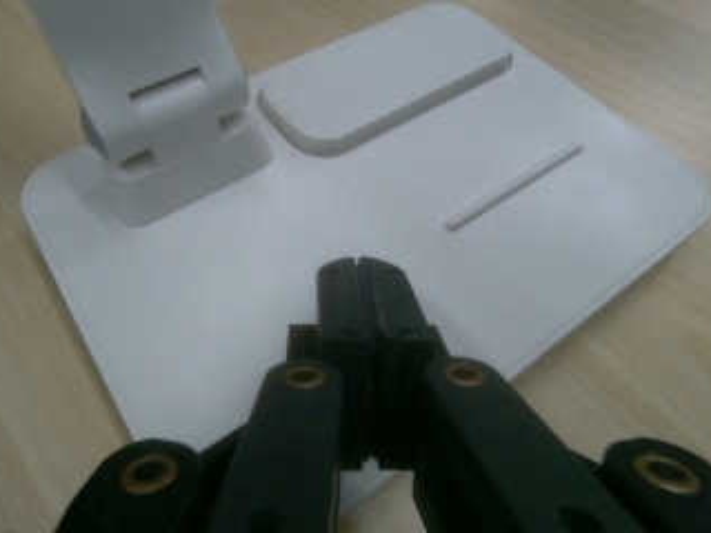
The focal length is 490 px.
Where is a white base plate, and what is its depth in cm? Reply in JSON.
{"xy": [187, 289], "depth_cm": 11.9}
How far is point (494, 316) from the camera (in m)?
0.12
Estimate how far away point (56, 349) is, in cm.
12.6
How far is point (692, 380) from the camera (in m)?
0.12
